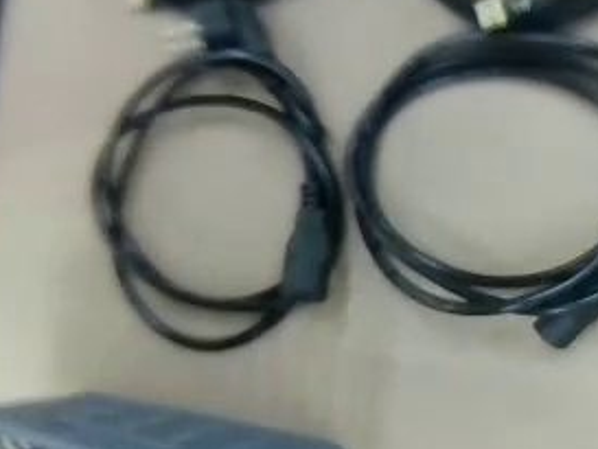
more distant of the surface at [36, 432] / the surface at [27, 270]: The surface at [27, 270]
the surface at [592, 447] camera depth: 35 cm
camera range to the surface at [47, 3]: 53 cm
the surface at [312, 163] camera range: 41 cm
more distant of the surface at [248, 77] / the surface at [476, 338]: The surface at [248, 77]
true distance the surface at [36, 432] to the surface at [476, 338]: 22 cm
